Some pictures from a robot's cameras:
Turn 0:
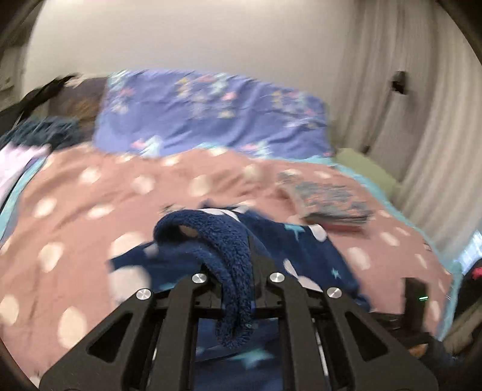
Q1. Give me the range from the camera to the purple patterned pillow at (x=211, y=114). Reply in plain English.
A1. Maybe 95.9 cm.

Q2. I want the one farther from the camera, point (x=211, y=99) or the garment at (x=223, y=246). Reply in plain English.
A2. The farther one is point (x=211, y=99).

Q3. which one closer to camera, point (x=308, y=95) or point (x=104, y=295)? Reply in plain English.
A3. That's point (x=104, y=295).

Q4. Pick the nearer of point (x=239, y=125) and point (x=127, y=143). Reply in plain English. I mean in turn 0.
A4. Point (x=127, y=143), by the look of it.

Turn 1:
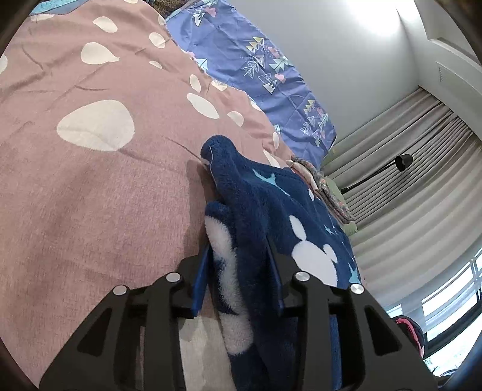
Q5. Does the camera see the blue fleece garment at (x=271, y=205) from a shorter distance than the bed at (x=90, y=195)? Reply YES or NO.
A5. NO

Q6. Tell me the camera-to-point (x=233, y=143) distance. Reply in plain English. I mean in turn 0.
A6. Looks like 101.9 cm.

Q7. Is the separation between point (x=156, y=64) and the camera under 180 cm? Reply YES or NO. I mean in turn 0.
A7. YES

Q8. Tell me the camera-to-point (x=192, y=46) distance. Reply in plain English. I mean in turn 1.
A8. 67.0 cm from the camera.

